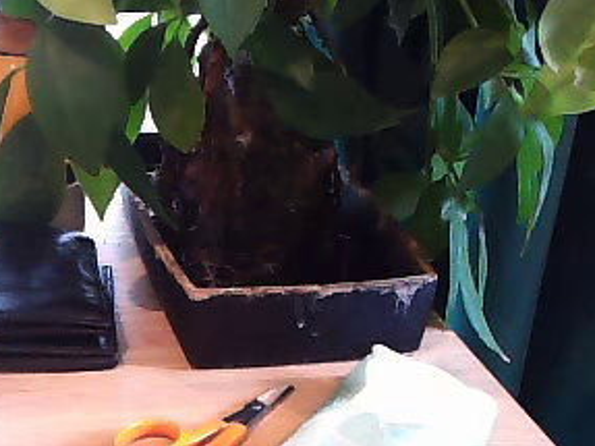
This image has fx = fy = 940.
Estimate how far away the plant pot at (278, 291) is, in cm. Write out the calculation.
True span ≈ 13.2 cm
Edge pixels: (151, 280), (424, 331)
Span in pixels = √((424 - 151)² + (331 - 280)²) = 278 px
Depth = focal length × true span / span in pixels = 940 × 13.2 / 278 = 44.6 cm
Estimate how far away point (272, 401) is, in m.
0.400
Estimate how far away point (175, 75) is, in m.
0.395
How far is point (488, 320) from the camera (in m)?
0.552
